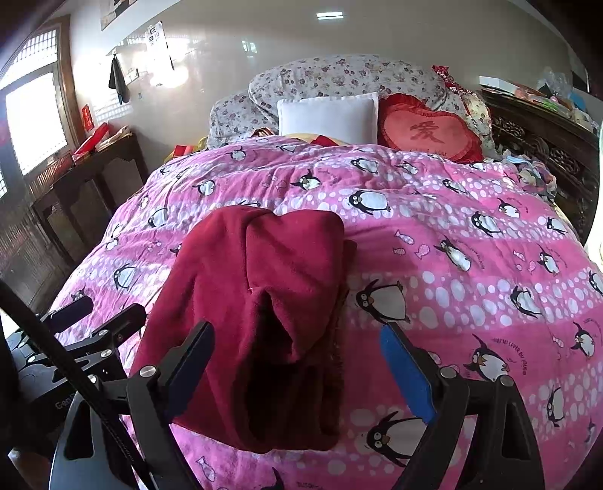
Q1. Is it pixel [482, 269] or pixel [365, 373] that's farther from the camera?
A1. pixel [482, 269]

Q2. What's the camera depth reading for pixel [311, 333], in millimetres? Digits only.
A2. 143

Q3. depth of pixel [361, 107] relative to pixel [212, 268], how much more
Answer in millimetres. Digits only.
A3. 489

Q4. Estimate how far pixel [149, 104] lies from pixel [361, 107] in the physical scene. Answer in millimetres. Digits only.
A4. 1526

